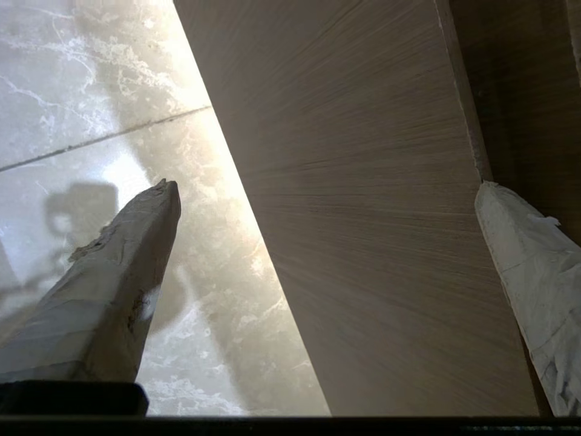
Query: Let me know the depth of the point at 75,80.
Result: around 0.501 m
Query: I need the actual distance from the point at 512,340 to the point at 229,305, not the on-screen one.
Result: around 0.494 m
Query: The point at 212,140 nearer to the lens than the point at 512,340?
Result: no
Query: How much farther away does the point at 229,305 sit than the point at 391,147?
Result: around 0.442 m
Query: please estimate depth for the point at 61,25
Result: around 0.493 m
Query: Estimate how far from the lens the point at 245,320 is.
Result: around 0.595 m
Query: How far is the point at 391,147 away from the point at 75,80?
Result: around 0.496 m
